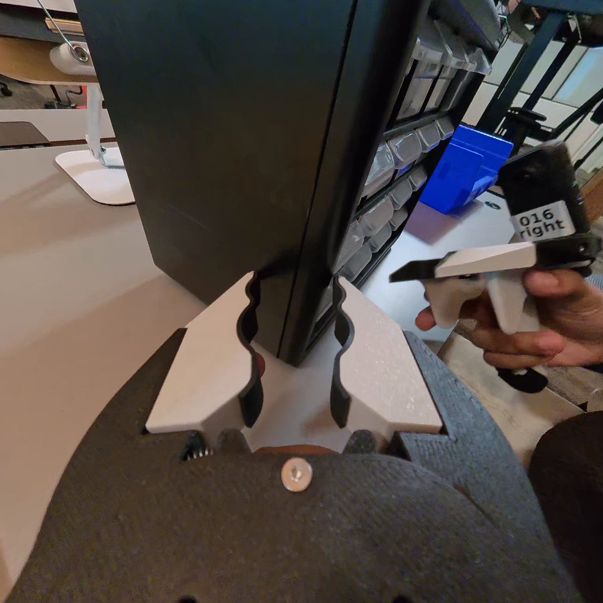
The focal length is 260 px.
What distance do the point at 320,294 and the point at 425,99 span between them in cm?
13.9

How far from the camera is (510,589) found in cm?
3.8

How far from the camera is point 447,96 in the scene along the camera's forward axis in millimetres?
190

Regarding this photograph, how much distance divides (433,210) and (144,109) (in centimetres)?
47.7

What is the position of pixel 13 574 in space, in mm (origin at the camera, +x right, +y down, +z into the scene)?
(-129, 123, 115)

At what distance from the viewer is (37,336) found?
188mm

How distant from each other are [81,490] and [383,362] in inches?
3.06

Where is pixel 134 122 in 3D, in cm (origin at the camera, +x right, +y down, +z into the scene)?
(-9.2, -9.8, 14.0)

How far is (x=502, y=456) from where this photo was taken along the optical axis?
5.7cm

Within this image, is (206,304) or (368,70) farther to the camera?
(206,304)

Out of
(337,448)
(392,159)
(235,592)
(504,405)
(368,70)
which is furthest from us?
(504,405)

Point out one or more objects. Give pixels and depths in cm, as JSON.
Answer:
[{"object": "black cabinet", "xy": [227, 145], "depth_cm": 11.2}, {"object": "blue bin", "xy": [464, 174], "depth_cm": 41.2}]

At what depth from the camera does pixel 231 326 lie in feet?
0.308

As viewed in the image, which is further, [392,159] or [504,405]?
[504,405]

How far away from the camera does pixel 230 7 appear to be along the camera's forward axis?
0.267 ft

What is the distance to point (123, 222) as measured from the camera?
294mm

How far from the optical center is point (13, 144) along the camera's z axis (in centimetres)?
36.6
